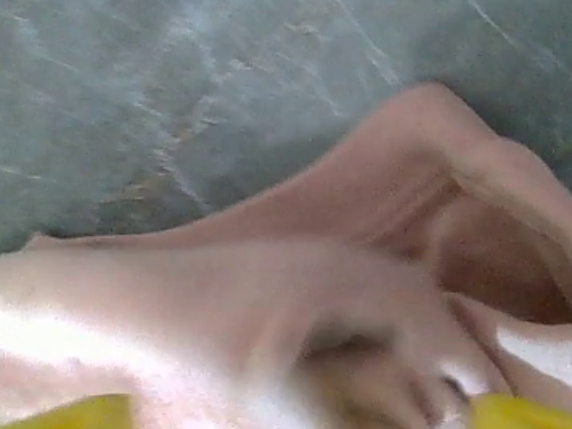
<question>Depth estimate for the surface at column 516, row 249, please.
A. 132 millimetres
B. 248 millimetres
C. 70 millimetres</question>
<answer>A</answer>
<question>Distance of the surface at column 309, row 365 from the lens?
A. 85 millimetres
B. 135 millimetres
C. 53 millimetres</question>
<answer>B</answer>
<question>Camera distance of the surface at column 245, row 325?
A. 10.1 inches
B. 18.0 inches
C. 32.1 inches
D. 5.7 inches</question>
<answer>D</answer>
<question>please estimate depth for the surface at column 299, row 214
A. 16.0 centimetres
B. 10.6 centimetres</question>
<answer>A</answer>
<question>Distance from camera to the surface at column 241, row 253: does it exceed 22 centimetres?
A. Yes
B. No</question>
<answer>B</answer>
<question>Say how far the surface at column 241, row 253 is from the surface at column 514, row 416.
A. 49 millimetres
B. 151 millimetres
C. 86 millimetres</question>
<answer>C</answer>
